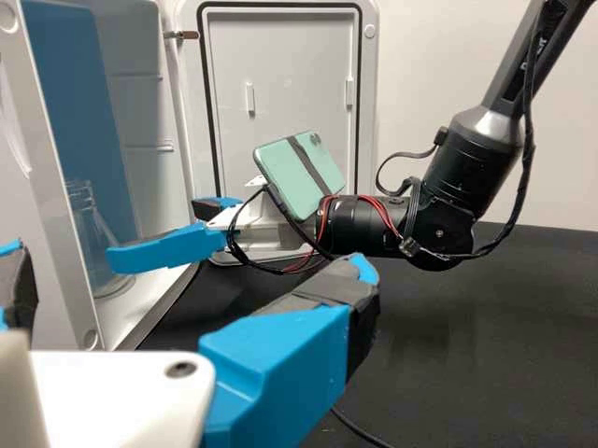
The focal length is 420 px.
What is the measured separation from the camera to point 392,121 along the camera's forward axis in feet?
2.38

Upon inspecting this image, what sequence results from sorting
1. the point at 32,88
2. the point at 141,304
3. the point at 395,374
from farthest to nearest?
the point at 141,304 → the point at 395,374 → the point at 32,88

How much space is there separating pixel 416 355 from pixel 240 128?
0.35 meters

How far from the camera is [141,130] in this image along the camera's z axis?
1.770 ft

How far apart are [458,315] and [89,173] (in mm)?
468

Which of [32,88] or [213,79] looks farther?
[213,79]

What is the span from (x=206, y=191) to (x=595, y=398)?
1.576 ft

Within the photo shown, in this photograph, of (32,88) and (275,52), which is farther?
(275,52)

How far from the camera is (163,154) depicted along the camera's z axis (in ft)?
1.80

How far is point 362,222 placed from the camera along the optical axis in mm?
388

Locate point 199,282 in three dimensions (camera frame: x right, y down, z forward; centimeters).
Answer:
(-13.6, 8.0, 58.5)

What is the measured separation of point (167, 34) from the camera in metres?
0.50

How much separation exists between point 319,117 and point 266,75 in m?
0.09

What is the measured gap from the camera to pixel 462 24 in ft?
2.11

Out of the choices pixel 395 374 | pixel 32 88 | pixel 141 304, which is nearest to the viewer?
pixel 32 88

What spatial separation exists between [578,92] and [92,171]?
69.6cm

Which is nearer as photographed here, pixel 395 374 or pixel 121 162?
pixel 395 374

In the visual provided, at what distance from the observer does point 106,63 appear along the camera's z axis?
516 mm

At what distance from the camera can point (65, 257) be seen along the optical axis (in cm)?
33.3

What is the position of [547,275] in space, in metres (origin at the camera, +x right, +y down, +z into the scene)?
(0.330, 0.066, 0.560)

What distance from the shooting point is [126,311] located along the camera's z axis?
0.48m

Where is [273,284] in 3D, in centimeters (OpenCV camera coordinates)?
(-3.2, 8.0, 57.0)

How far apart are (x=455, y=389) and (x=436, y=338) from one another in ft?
0.24
